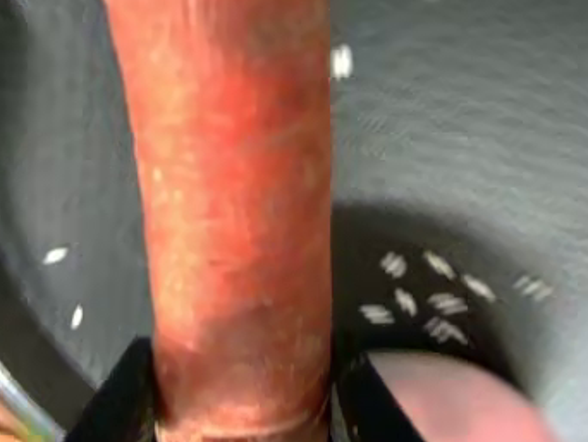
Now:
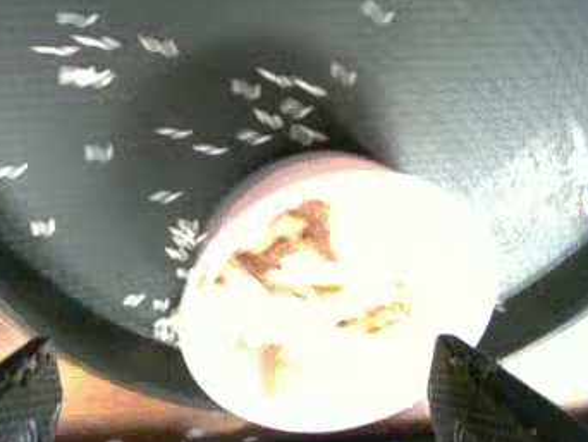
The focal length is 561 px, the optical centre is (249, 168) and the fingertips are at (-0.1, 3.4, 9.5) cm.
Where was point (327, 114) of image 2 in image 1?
[483, 318]
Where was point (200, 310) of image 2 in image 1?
out of view
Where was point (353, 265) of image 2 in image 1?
out of view
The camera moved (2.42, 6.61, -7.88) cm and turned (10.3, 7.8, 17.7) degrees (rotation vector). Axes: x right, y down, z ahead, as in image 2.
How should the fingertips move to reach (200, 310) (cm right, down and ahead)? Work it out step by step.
Match in image 1: out of view, so can't triangulate
Depth ≈ 21.1 cm
Right of the camera = (x - centre x) × depth / focal length = (200 - 249) × 21.1 / 561 = -1.8 cm
Down from the camera = (y - centre y) × depth / focal length = (310 - 168) × 21.1 / 561 = 5.3 cm
Offset = (right, down, depth) - fingertips = (-1.8, 5.3, 21.1) - (-0.1, 3.4, 9.5) = (-1.7, 1.9, 11.6) cm
Is that point where the fingertips would close? no
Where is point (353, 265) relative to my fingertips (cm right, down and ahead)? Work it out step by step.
Match in image 1: out of view, so can't triangulate
Depth ≈ 23.0 cm
Right of the camera = (x - centre x) × depth / focal length = (353 - 249) × 23.0 / 561 = 4.3 cm
Down from the camera = (y - centre y) × depth / focal length = (265 - 168) × 23.0 / 561 = 4.0 cm
Offset = (right, down, depth) - fingertips = (4.3, 4.0, 23.0) - (-0.1, 3.4, 9.5) = (4.4, 0.6, 13.5) cm
Is that point where the fingertips would close? no
